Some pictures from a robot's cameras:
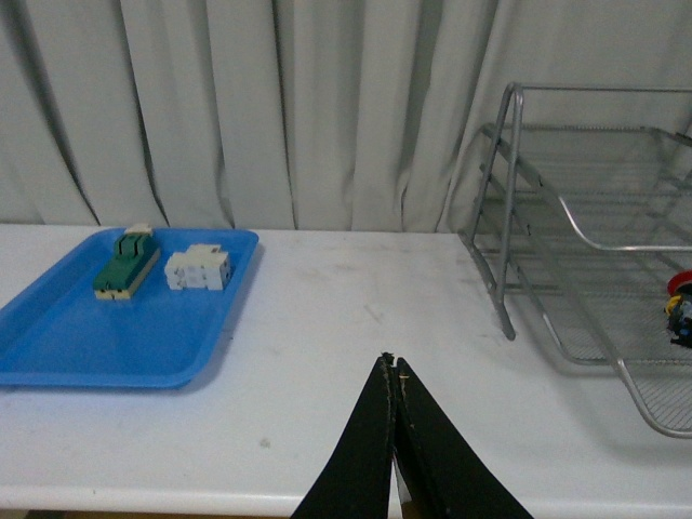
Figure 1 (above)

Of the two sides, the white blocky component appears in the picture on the left.
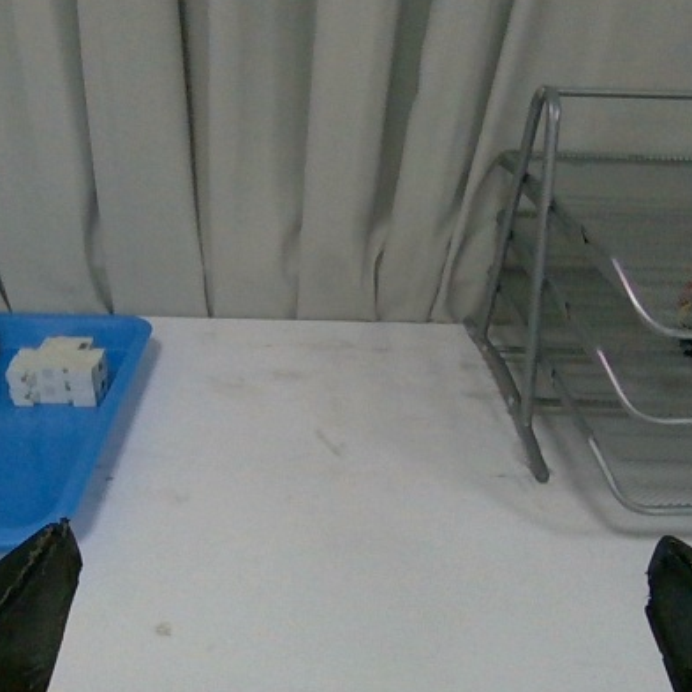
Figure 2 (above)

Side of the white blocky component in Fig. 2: left.
